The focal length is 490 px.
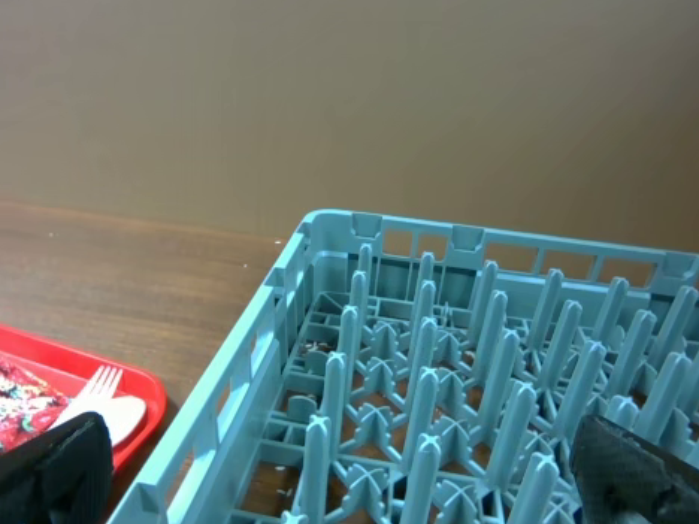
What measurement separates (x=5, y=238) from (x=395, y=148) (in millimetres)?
491

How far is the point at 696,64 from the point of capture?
494mm

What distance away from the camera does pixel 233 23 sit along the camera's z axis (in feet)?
1.80

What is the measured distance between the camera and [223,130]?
1.978 feet

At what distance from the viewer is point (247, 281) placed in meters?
0.54

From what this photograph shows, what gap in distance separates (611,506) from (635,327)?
0.35m

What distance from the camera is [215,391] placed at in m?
0.23

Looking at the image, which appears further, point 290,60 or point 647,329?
point 290,60

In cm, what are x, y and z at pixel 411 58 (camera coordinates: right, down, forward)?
(6.9, -22.5, 53.4)

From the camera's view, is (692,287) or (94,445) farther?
(692,287)

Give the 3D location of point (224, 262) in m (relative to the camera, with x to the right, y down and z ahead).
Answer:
(-0.148, 0.000, 0.575)

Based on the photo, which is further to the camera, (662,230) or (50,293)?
(662,230)

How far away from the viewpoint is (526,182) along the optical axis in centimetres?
57.1

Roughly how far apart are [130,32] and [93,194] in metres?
0.23

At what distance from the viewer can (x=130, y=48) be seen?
57.8 cm

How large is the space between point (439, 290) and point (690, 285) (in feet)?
0.73

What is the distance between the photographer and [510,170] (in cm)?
56.8

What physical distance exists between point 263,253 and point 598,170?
40.5 centimetres

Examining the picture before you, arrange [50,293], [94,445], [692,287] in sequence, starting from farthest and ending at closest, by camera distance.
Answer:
[50,293], [692,287], [94,445]

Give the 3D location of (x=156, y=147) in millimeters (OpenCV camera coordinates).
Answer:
(-253, -150, 626)

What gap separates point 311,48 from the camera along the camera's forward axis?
0.55 m

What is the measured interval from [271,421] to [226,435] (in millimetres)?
81

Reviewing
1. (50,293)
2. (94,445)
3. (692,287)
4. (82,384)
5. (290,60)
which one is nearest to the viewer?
(94,445)
